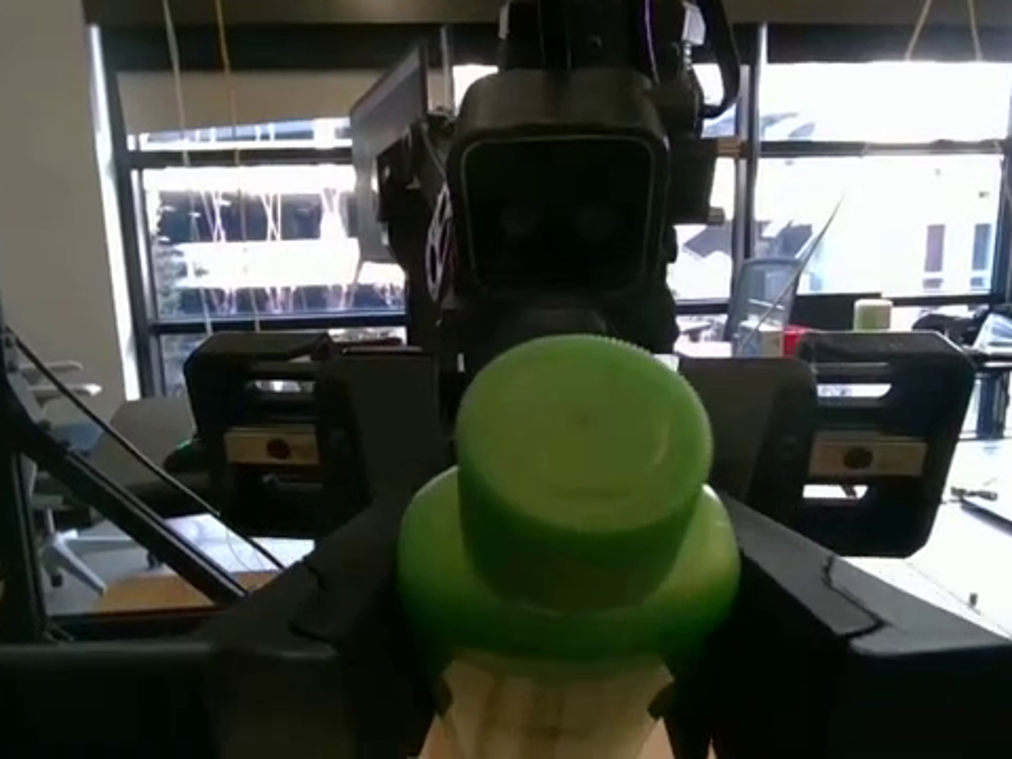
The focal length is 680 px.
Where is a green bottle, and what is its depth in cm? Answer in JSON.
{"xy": [570, 559], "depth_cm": 6.1}
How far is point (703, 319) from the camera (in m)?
3.50
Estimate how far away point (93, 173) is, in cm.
296.0
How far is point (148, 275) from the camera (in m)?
3.27
